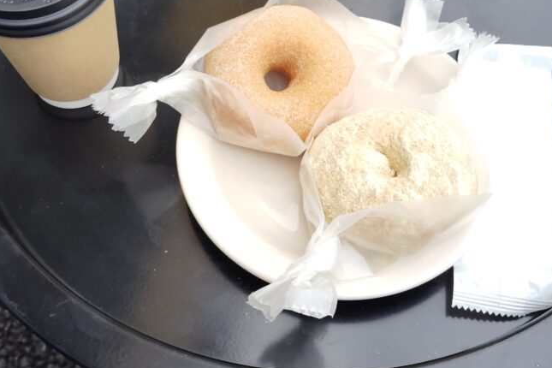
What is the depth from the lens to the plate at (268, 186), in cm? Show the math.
Edges: (195, 220), (481, 155)
Physical size across the view ~ 16.2 cm
Apparent size = sqrt((481 - 195)**2 + (220 - 155)**2) = 293 px
Focal length ~ 710 px
Distance from the camera = focal length * physical size / apparent size = 710 * 16.2 / 293 = 39.3 cm
